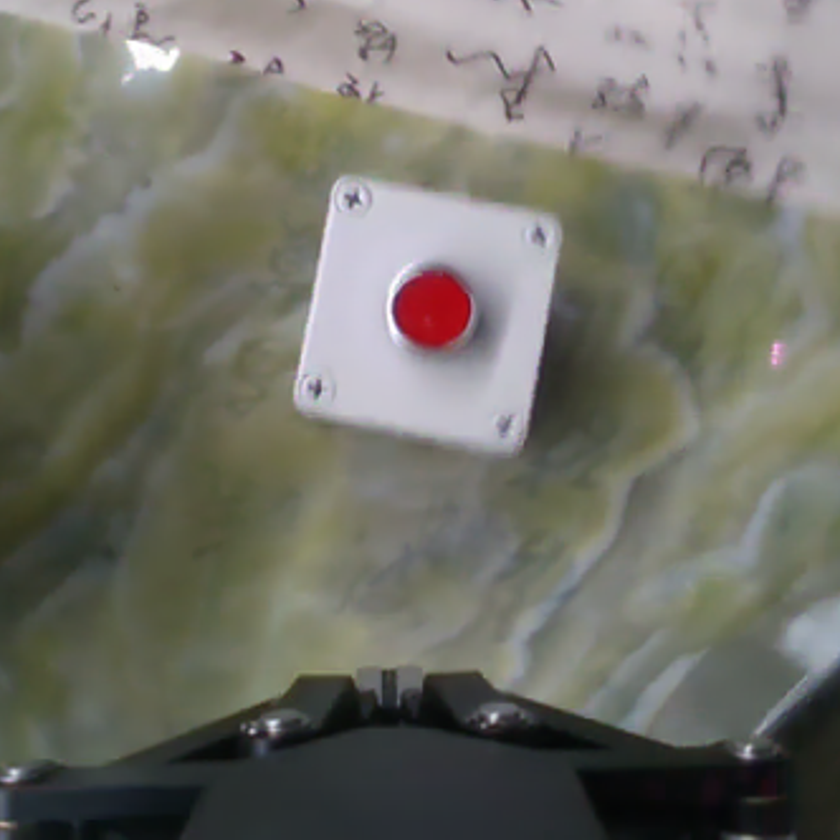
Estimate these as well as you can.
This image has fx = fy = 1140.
| the red button at (433, 304) physical width (centimetres) | 2.5 |
